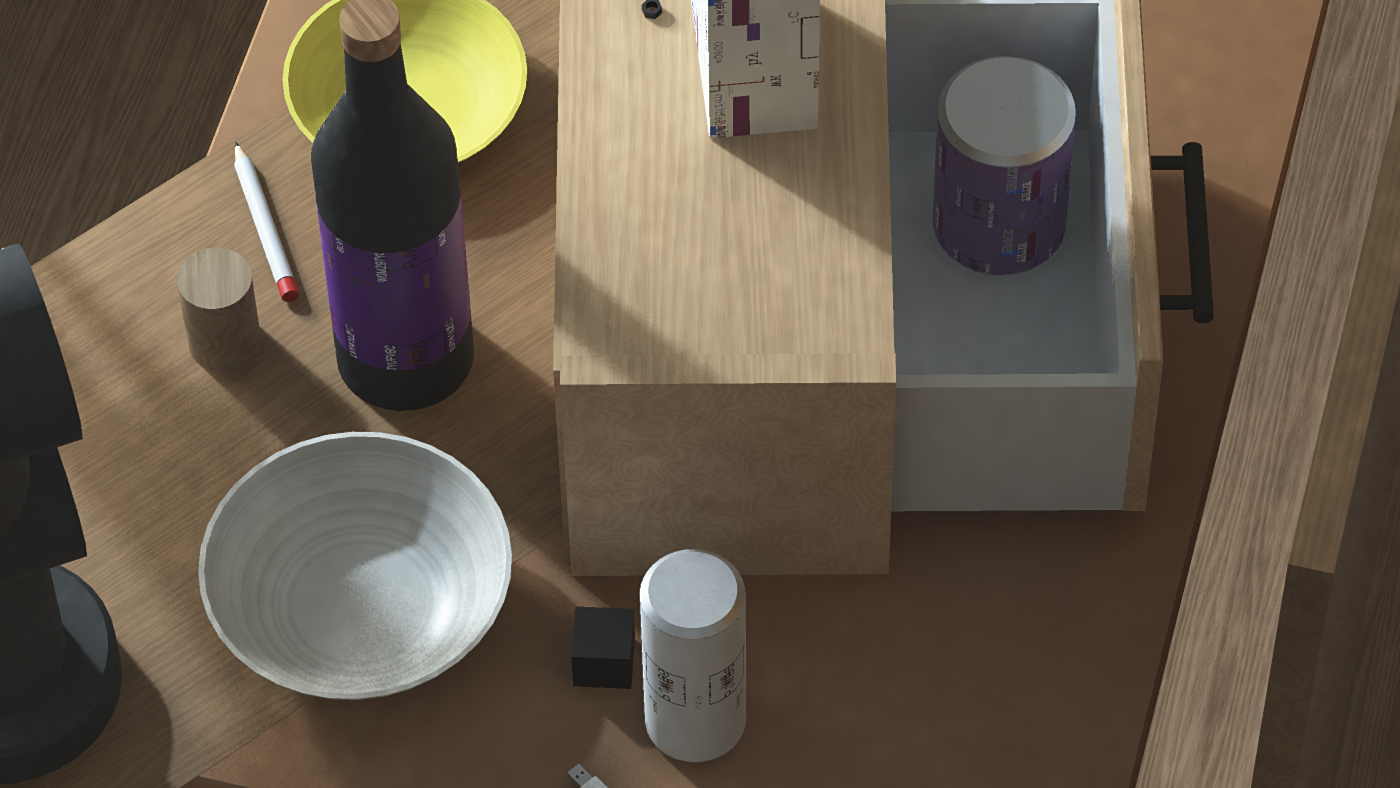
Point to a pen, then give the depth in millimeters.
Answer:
(265, 226), 2801 millimeters

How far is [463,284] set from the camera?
269.1cm

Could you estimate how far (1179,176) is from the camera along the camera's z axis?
2.826 metres

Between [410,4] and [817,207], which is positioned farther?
[410,4]

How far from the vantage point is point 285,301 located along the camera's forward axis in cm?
278.2

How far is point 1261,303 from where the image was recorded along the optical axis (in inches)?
140.94

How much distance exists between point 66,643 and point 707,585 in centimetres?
35.1

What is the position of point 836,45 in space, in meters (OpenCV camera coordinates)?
(0.072, -0.184, 2.648)

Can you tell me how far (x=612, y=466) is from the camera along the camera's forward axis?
8.511 ft

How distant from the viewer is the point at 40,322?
2.249 metres

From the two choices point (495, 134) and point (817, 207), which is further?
point (495, 134)

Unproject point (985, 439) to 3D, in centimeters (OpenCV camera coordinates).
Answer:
(14.9, 2.4, 262.5)

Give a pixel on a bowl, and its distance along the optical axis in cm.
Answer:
(355, 565), 268.5 cm

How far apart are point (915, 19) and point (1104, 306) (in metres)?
0.190

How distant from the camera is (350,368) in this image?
2.731 meters

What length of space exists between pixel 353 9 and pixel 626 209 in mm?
183

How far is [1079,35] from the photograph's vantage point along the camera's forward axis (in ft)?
9.008

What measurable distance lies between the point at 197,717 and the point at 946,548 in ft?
1.344

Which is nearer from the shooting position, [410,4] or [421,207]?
[421,207]
